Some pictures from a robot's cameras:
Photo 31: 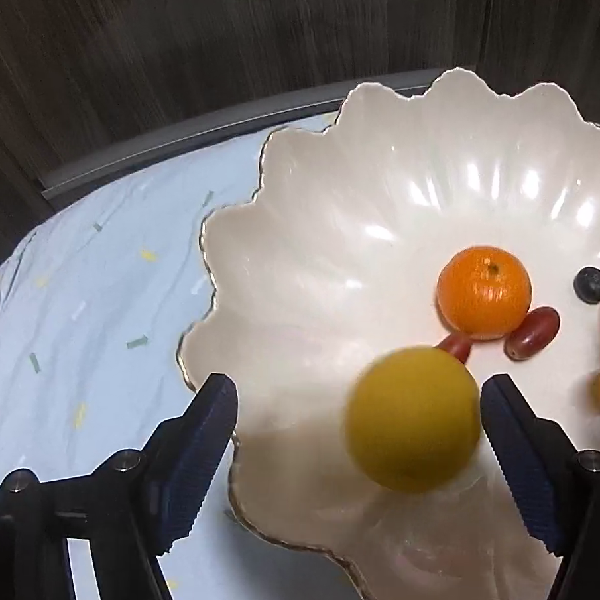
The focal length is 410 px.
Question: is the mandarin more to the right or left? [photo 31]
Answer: right

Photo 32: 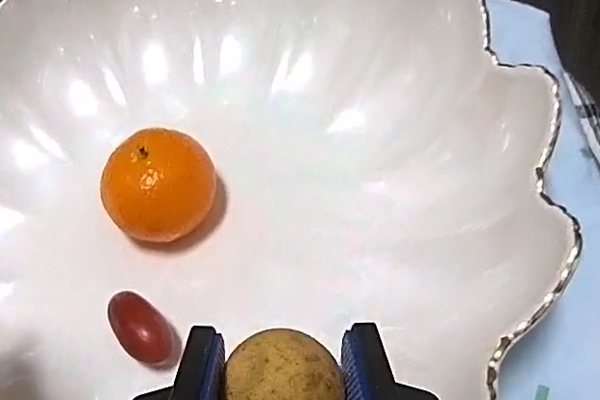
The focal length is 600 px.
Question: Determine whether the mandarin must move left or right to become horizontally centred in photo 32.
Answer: right

